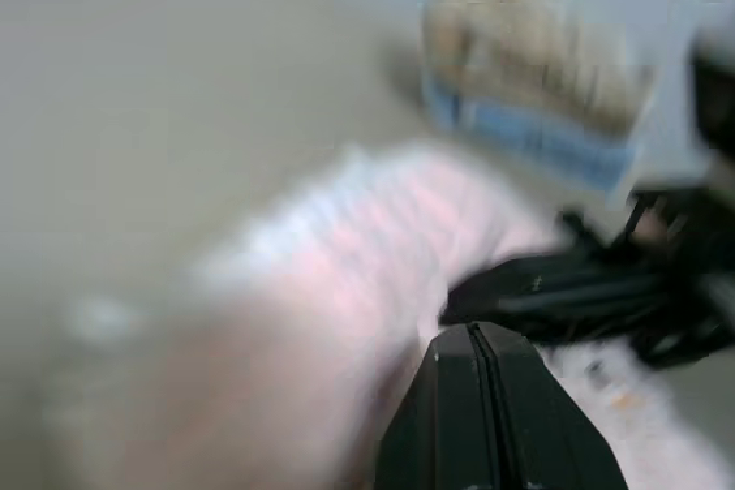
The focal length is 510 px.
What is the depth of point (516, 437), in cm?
6.3
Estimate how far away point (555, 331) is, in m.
0.15
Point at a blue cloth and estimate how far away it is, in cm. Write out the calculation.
Location: (594, 160)
Opposite edges: (425, 99), (628, 172)
Size in pixels = sqrt((628 - 425)^2 + (172 - 99)^2) = 216 px
Physical size: about 15.5 cm
Distance = focal length * physical size / size in pixels = 510 * 15.5 / 216 = 36.6 cm
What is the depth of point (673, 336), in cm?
16.0
